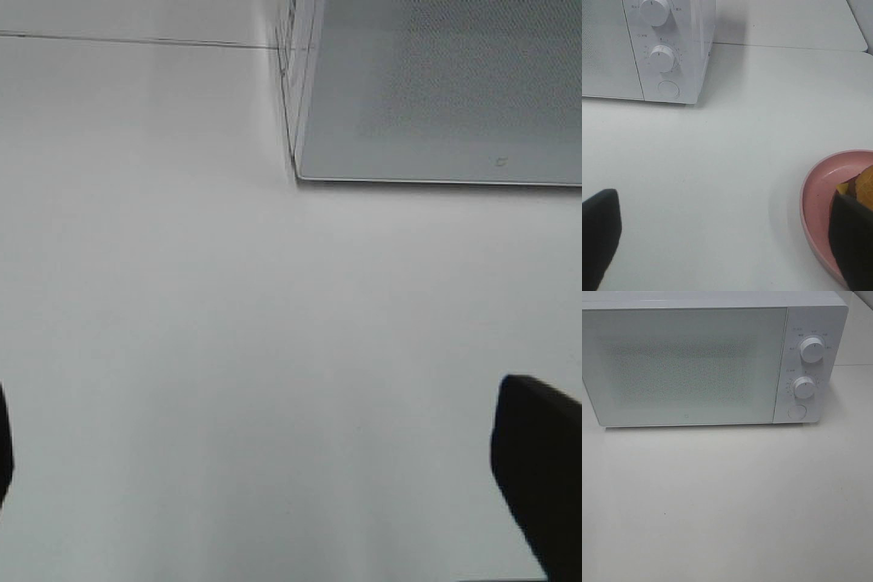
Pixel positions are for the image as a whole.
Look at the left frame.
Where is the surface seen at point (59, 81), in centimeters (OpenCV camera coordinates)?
(-14.2, -12.8, 44.9)

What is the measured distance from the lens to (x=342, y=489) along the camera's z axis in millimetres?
271

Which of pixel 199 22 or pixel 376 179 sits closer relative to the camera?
pixel 376 179

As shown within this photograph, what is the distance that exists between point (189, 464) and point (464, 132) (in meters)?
0.22

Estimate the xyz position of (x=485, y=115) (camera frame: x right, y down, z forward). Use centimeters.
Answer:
(9.6, -8.7, 37.0)

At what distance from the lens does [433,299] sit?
0.34 m

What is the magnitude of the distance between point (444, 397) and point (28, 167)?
24.5 cm

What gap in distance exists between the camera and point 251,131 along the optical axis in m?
0.43

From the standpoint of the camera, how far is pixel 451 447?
28.9 centimetres

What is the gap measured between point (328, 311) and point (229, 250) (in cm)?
6.0

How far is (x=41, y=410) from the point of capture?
283 millimetres

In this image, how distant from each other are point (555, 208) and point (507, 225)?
3.3 centimetres

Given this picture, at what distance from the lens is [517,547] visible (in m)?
0.26

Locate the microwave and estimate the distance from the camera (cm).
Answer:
[474, 97], 36.2 cm

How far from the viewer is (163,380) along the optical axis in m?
0.30

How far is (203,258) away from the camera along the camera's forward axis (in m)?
0.35

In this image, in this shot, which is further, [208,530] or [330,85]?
[330,85]

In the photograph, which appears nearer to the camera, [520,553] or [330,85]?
[520,553]
